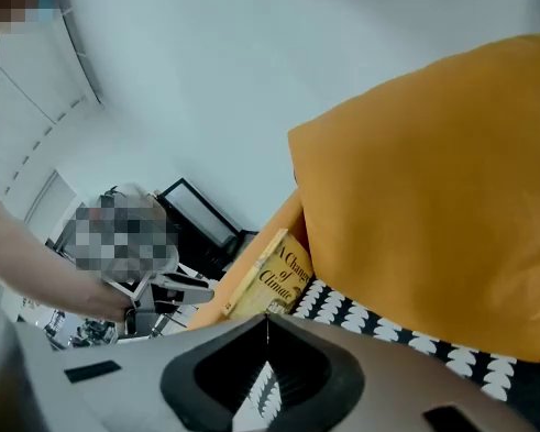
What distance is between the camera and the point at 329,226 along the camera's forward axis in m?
0.298

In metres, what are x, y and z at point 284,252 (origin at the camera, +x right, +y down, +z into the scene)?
(0.034, 0.086, 0.386)

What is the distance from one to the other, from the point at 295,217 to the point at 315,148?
0.716ft

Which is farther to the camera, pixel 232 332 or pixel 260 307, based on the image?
pixel 260 307

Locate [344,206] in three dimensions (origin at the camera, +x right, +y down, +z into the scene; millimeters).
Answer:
(118, -16, 248)

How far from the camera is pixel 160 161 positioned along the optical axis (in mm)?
1580

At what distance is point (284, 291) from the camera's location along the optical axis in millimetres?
389

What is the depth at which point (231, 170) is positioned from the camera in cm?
91.0

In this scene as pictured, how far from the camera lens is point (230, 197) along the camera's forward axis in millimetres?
1220

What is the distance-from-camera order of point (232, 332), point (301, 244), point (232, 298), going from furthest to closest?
point (301, 244) → point (232, 298) → point (232, 332)

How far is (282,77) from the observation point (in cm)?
37.1

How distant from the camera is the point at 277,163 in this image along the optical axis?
65.4 centimetres

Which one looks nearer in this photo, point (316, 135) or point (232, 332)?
point (232, 332)

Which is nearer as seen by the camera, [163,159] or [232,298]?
[232,298]

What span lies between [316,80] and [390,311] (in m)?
0.493

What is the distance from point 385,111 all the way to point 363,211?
132mm

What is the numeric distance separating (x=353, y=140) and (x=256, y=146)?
50.7 centimetres

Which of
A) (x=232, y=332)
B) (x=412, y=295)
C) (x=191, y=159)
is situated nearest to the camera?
(x=232, y=332)

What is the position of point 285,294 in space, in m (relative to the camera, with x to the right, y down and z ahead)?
(0.039, 0.197, 0.391)

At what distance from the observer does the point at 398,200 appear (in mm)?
165

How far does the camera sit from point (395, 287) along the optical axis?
0.611ft

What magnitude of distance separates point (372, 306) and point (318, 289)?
0.161 m

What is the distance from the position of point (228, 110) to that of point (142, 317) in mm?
677
